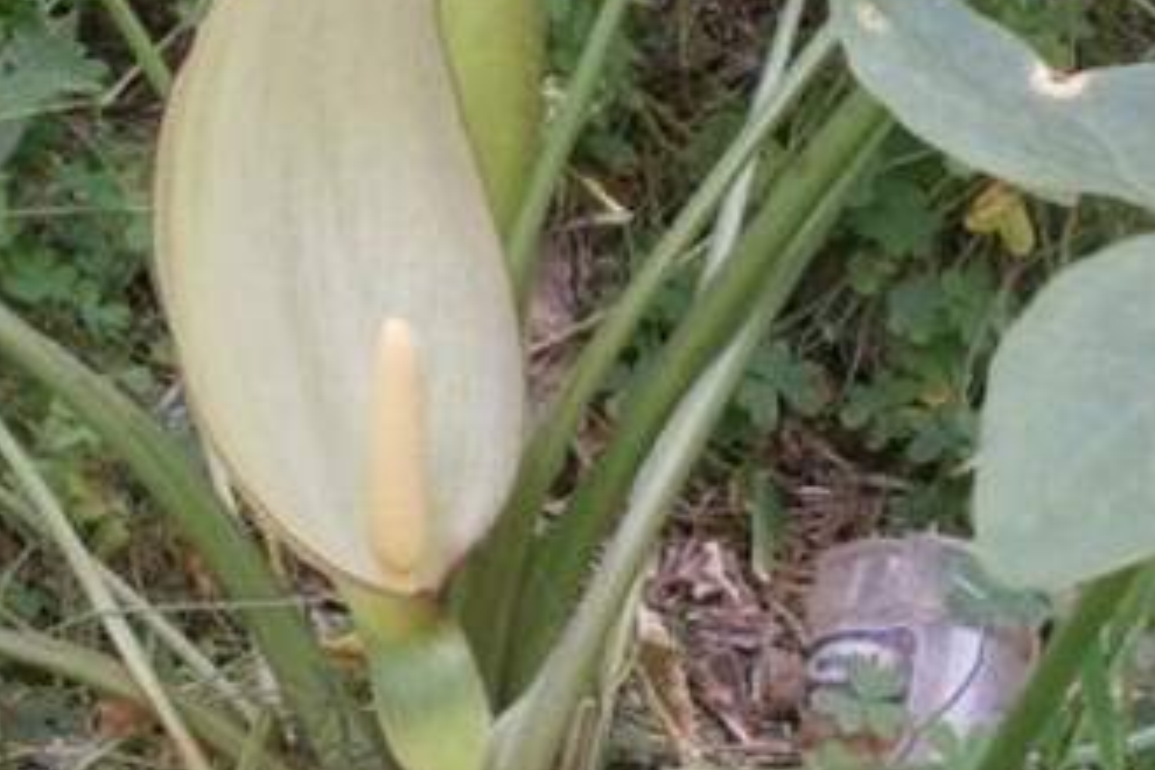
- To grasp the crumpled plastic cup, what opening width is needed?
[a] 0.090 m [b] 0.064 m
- [b] 0.064 m
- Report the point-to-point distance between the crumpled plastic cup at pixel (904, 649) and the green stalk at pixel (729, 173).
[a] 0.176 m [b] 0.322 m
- [a] 0.176 m
